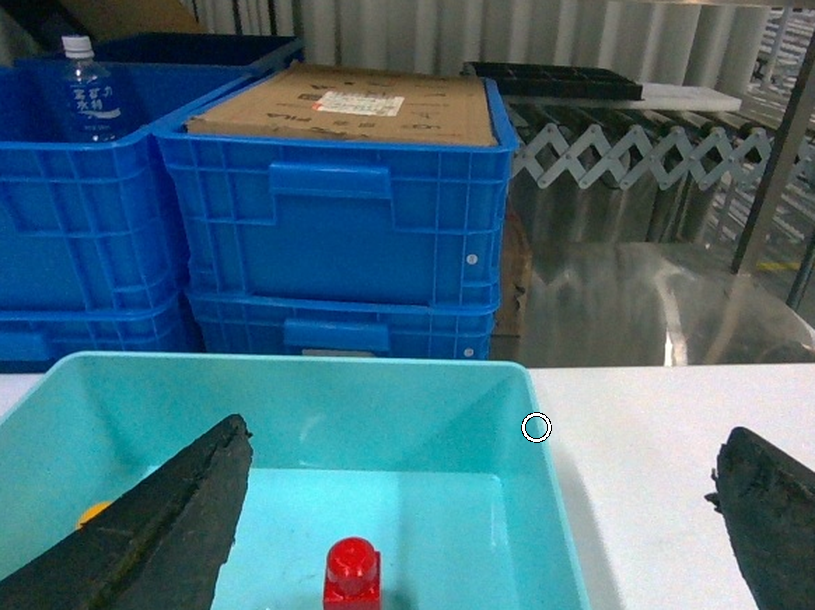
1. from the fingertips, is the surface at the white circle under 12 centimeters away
no
